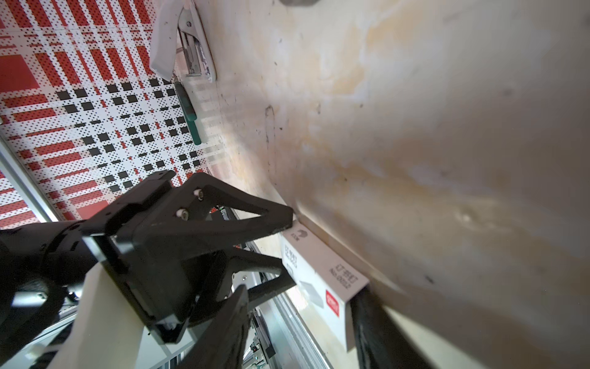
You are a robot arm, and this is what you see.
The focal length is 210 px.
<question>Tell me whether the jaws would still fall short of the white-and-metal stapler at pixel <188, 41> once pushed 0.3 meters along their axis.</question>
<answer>no</answer>
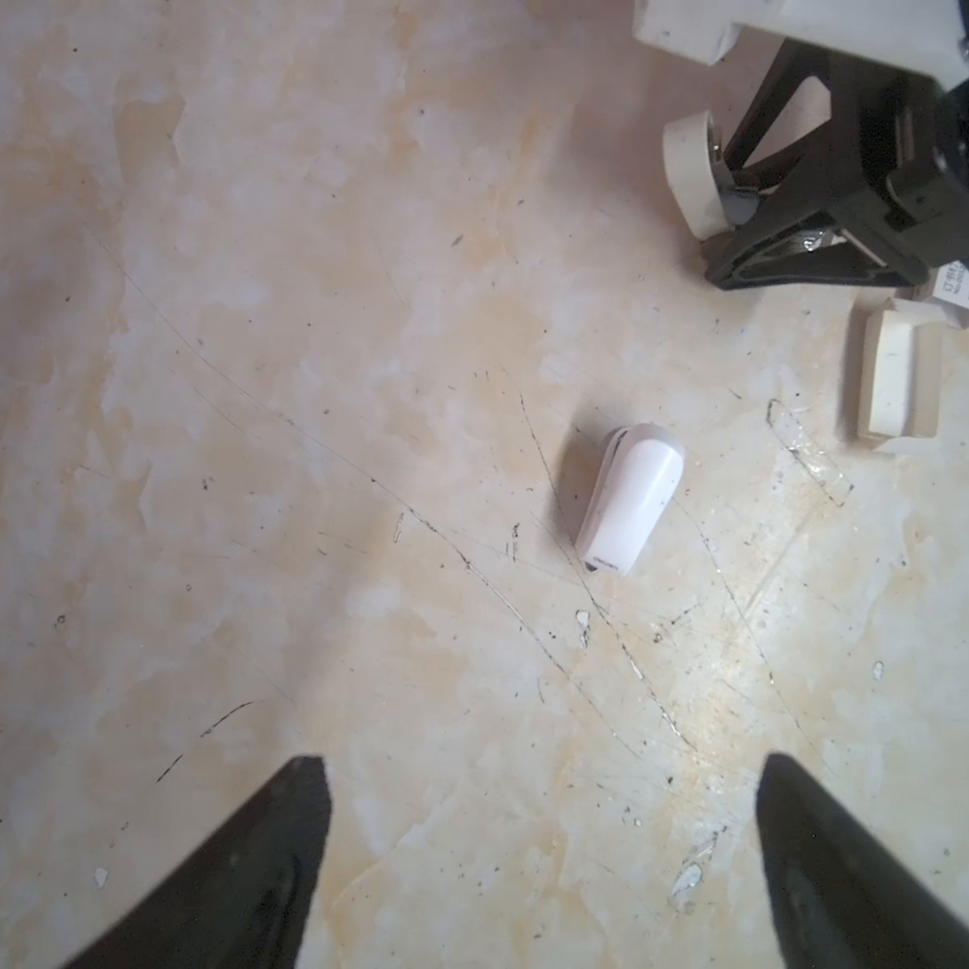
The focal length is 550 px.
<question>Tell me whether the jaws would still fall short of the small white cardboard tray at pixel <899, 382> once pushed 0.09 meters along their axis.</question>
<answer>yes</answer>
